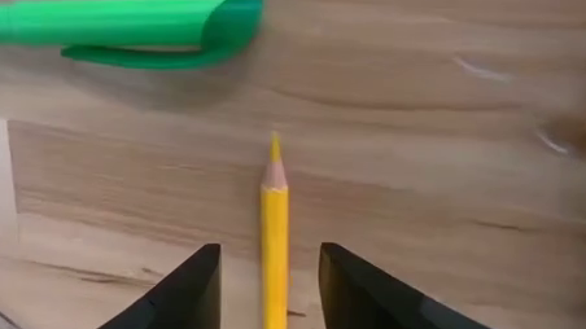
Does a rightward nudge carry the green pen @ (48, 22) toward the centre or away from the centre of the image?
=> toward the centre
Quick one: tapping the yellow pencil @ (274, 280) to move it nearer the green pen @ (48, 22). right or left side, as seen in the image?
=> right
